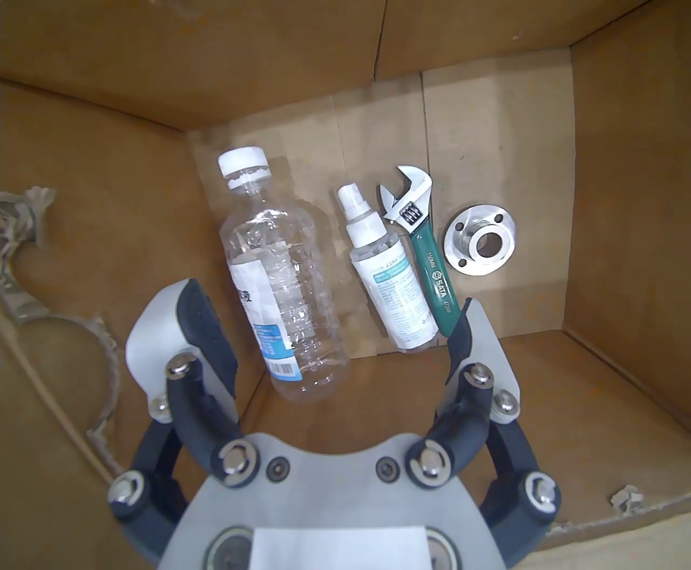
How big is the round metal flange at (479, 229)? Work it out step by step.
Real size: about 5.6 cm
Edges: (479, 204), (479, 275)
Size in pixels = 275 - 204 = 71 px
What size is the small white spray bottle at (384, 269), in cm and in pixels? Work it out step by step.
Real size: about 13.6 cm
Edges: (343, 186), (424, 348)
Size in pixels = sqrt((424 - 343)^2 + (348 - 186)^2) = 181 px
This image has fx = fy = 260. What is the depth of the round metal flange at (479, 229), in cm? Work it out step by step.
Depth = focal length * real size / size in pixels = 260 * 5.6 / 71 = 20.5 cm
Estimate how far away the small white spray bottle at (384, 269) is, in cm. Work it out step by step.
Depth = focal length * real size / size in pixels = 260 * 13.6 / 181 = 19.5 cm
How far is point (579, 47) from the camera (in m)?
0.150
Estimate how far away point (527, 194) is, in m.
0.195
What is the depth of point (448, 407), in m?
0.078
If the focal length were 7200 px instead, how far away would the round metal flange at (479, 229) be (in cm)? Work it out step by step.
Depth = focal length * real size / size in pixels = 7200 * 5.6 / 71 = 567.9 cm
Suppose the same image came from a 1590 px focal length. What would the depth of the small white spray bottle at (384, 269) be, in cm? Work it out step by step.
Depth = focal length * real size / size in pixels = 1590 * 13.6 / 181 = 119.5 cm
